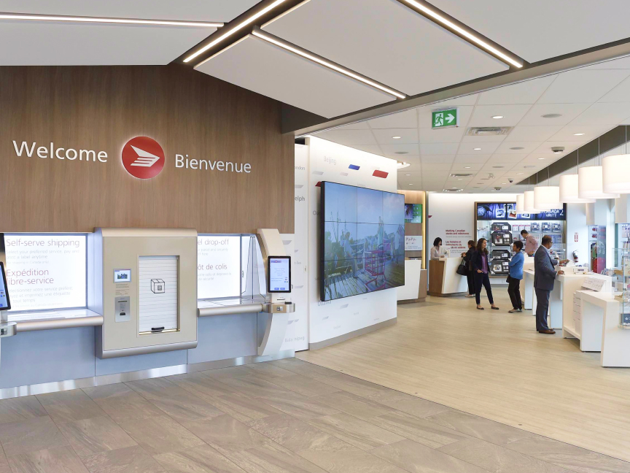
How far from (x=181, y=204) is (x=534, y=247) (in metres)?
8.59

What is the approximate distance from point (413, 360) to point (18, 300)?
13.8ft

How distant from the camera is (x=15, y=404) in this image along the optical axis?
4887 millimetres

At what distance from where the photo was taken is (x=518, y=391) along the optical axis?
16.7ft

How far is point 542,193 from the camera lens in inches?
387

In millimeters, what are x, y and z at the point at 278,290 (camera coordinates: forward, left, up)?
(6171, 403, -617)

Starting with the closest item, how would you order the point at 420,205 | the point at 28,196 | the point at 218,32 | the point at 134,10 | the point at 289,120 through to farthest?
the point at 134,10 < the point at 218,32 < the point at 28,196 < the point at 289,120 < the point at 420,205

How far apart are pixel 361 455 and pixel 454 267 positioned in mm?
10431

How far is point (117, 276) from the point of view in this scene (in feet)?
17.4

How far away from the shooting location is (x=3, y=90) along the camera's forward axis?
5.04 m

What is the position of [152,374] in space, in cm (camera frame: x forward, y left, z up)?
(578, 168, -144)

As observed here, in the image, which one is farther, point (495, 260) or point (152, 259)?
point (495, 260)

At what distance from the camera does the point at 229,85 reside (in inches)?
249

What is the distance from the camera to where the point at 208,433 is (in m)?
4.11

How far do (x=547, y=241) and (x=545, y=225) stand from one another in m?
8.87

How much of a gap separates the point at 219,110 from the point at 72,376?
3164 millimetres

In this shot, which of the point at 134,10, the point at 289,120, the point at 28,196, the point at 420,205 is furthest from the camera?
the point at 420,205

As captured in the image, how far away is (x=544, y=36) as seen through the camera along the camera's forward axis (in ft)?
11.8

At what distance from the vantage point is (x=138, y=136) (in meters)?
5.70

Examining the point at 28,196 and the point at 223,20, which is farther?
the point at 28,196

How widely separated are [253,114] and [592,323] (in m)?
5.01

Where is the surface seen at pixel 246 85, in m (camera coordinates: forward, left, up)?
(5.16, 0.64, 1.42)

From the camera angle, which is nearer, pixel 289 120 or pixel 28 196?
pixel 28 196
